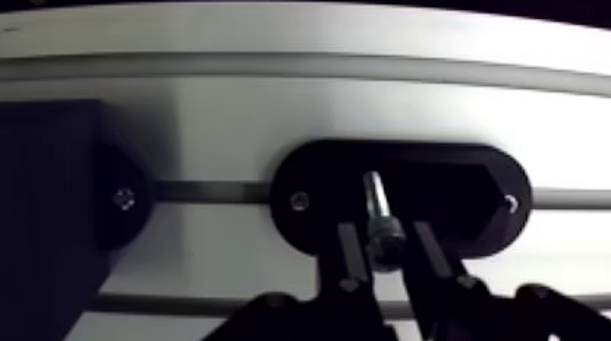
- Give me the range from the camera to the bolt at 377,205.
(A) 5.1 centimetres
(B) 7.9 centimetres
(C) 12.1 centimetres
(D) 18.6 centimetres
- D
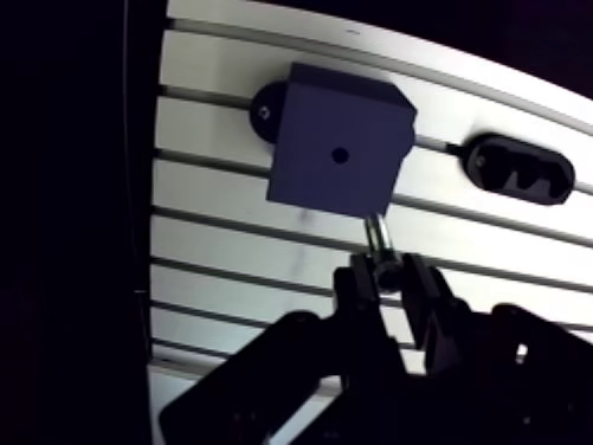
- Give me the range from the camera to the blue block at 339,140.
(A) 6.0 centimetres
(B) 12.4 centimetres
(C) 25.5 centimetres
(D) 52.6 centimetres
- C
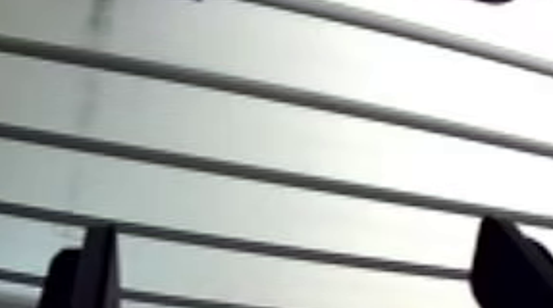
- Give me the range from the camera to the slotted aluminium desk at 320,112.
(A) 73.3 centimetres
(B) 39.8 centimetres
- B
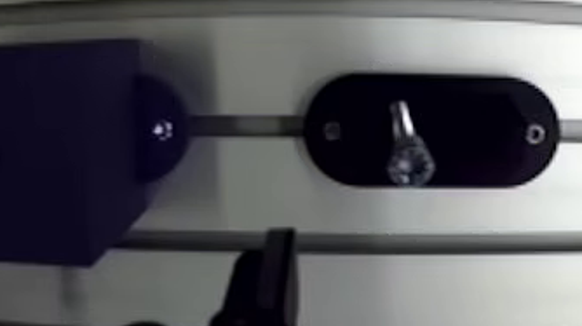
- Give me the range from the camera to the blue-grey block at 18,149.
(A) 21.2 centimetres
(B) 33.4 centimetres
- A
